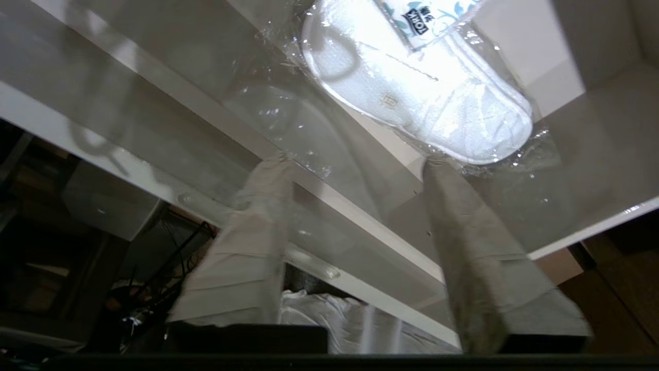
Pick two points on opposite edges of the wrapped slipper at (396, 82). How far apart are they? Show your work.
Actual span ≈ 18.2 cm
Edges: (317, 82), (507, 82)
Apparent span = 507 - 317 = 190 px
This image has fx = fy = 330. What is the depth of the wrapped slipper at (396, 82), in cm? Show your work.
Distance = focal length * actual span / apparent span = 330 * 18.2 / 190 = 31.6 cm
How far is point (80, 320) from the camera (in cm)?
72.0
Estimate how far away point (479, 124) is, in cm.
34.4
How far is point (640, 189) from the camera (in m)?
0.29
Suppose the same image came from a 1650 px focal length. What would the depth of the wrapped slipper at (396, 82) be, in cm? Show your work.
Distance = focal length * actual span / apparent span = 1650 * 18.2 / 190 = 158.1 cm
